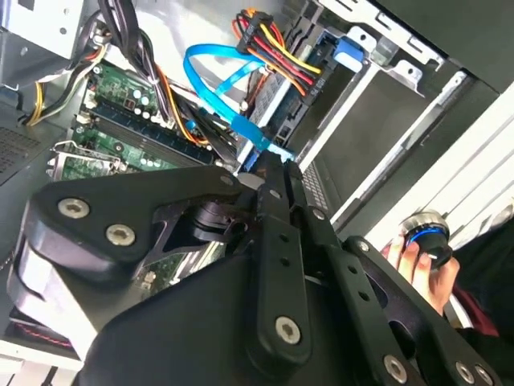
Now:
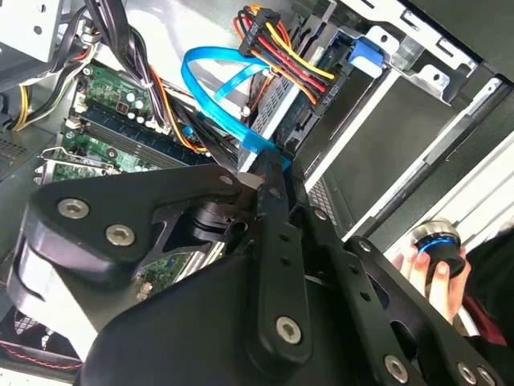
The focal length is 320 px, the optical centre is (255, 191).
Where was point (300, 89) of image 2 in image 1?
[291, 83]
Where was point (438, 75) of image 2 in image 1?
[411, 69]
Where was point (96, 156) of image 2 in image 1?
[104, 150]
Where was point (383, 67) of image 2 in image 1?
[364, 63]
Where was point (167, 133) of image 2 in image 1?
[171, 127]
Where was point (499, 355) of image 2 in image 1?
[492, 346]
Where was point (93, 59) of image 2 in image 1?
[103, 59]
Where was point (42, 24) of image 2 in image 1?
[66, 26]
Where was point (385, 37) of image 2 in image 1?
[363, 36]
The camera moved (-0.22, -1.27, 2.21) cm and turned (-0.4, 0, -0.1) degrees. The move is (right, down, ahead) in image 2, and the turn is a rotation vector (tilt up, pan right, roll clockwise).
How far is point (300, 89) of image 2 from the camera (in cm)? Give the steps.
In image 1: (291, 83)
Lens distortion: small
With the camera's turn undone = (291, 83) rotated by (0.4, 0, 0.1) degrees = (291, 81)
Parallax in x = 291 - 300 = -9 px, too small to triangulate
Estimated depth ≈ 17.5 cm
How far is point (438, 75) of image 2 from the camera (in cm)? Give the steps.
In image 1: (411, 69)
Lens distortion: small
With the camera's turn undone = (411, 69) rotated by (0.4, 0, 0.1) degrees = (412, 67)
Parallax in x = 412 - 438 = -26 px
Pixels from centre = 412 - 255 = 157 px
Depth = (focal length * move right - pixels from centre * move ahead) / parallax = (320 * (-0.22) - 157 * 2.21) / (-26) = (-70.4 - 346.97) / (-26) = -417.37 / (-26) = 16.1 cm
